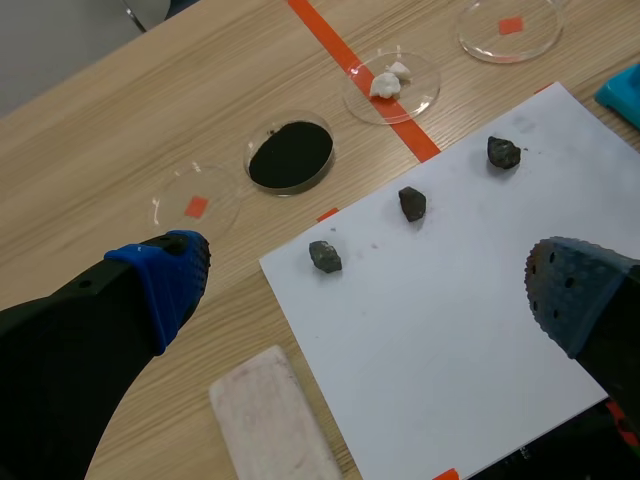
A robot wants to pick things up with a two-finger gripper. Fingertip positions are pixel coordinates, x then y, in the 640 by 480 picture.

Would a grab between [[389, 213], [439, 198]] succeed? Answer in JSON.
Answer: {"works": true}

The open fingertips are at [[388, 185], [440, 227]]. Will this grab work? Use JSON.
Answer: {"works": true}

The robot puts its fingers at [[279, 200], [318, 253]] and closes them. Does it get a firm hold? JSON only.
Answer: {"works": false, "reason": "finger_hits_object"}

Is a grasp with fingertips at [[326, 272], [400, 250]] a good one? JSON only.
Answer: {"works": false, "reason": "finger_hits_object"}

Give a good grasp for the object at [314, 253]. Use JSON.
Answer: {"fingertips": [[304, 272], [348, 246]]}

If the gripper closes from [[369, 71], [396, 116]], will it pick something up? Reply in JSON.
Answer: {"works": true}

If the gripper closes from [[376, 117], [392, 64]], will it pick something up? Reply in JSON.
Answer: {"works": false, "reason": "blocked"}

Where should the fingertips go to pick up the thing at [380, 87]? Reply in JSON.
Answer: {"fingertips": [[363, 92], [406, 89]]}

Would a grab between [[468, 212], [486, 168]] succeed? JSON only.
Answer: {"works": false, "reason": "finger_hits_object"}

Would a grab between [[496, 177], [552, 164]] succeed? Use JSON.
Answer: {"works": false, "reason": "slips"}

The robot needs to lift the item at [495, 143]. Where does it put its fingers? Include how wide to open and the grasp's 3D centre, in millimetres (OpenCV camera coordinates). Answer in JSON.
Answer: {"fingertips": [[489, 181], [514, 138]], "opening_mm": 46, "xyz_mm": [145, -71, 317]}

